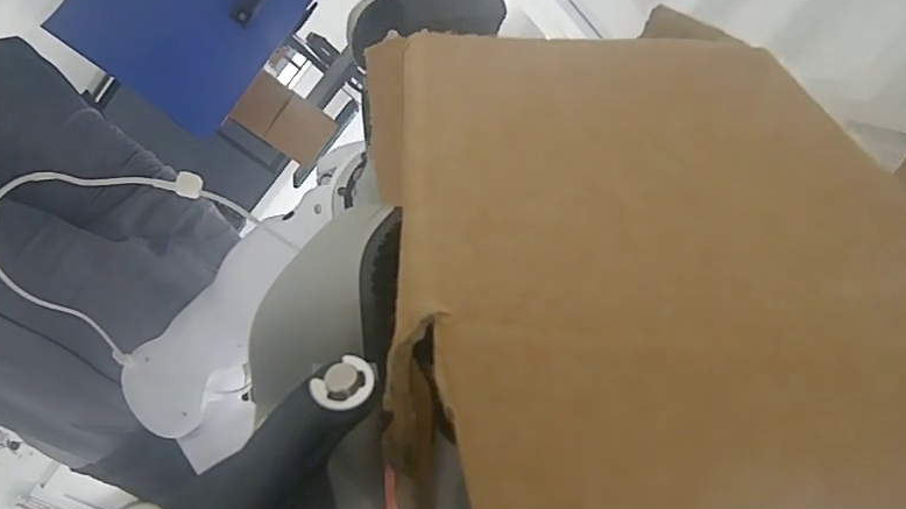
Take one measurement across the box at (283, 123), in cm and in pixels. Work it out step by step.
Real size ≈ 8.4 cm
Endpoints: (269, 143), (302, 96)
Size in the image = sqrt((302 - 269)^2 + (143 - 96)^2) = 57 px
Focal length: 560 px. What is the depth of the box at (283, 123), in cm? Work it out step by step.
Depth = focal length * real size / size in the image = 560 * 8.4 / 57 = 82.5 cm
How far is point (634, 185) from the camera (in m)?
0.094
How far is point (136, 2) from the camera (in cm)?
56.8
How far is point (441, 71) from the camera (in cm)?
11.4
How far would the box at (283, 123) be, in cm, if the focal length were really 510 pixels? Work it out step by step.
Depth = focal length * real size / size in the image = 510 * 8.4 / 57 = 75.2 cm
